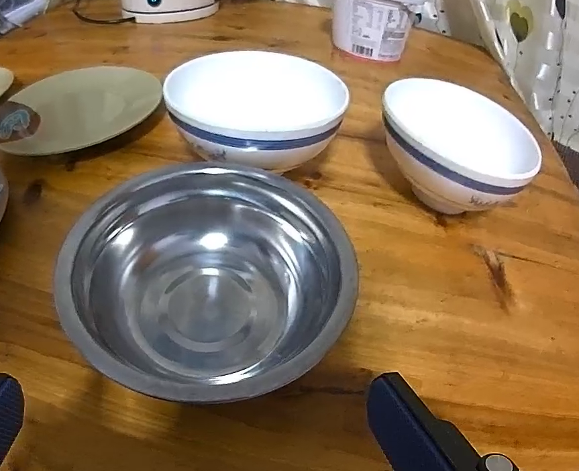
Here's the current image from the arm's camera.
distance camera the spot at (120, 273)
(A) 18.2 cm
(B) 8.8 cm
A
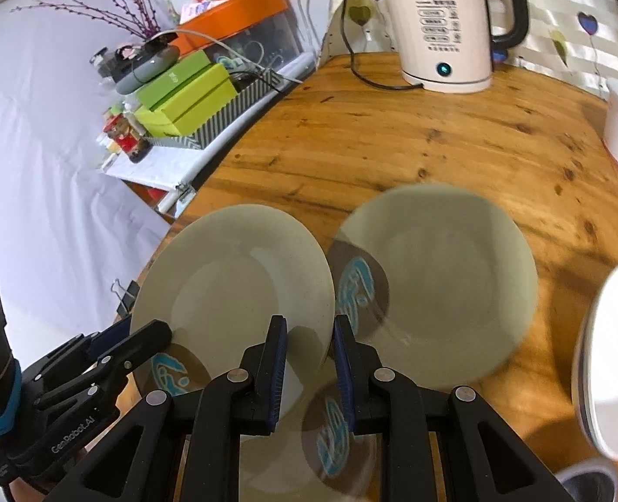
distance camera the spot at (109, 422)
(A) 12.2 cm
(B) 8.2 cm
B
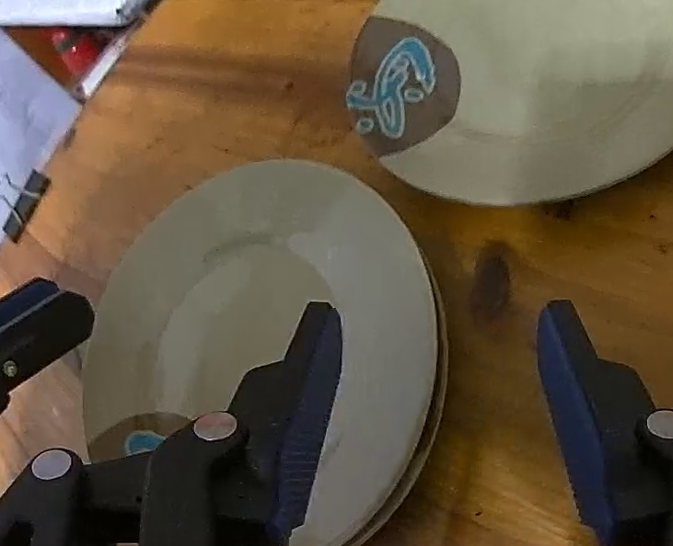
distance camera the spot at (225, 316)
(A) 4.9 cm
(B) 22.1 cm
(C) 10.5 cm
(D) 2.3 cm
B
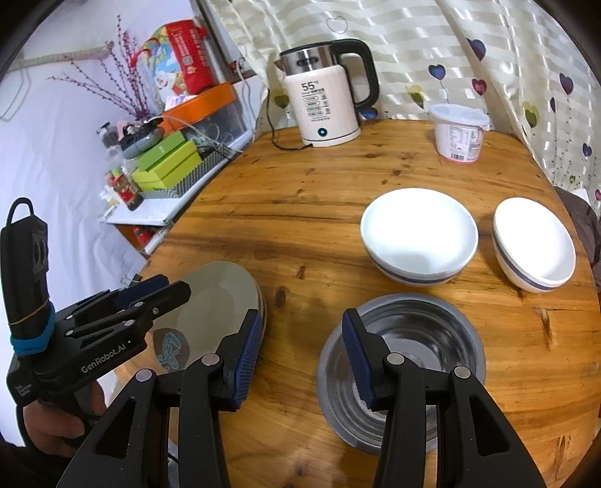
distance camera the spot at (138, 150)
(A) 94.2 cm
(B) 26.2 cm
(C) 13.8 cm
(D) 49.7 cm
D
